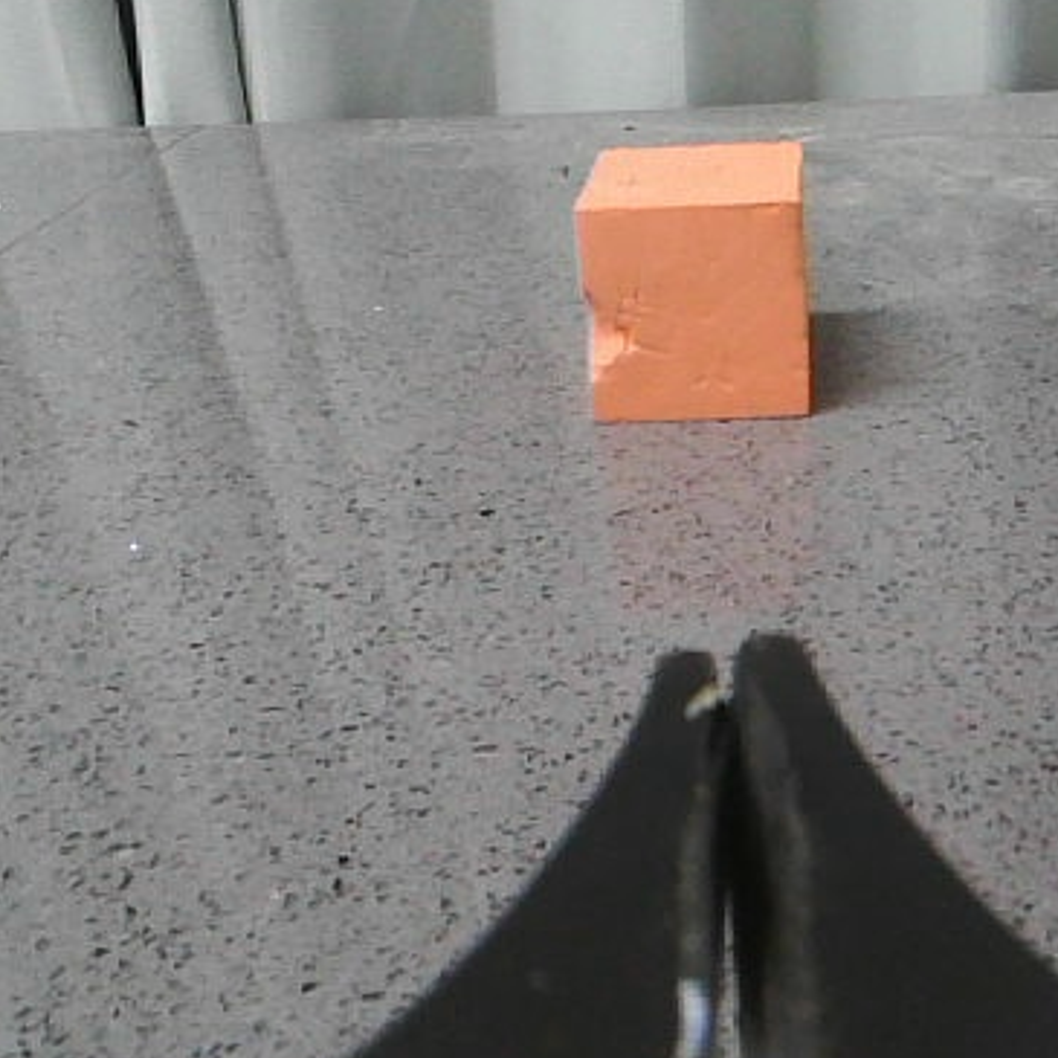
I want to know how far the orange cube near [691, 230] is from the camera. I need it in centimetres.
36.5 cm
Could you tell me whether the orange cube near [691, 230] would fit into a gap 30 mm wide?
no
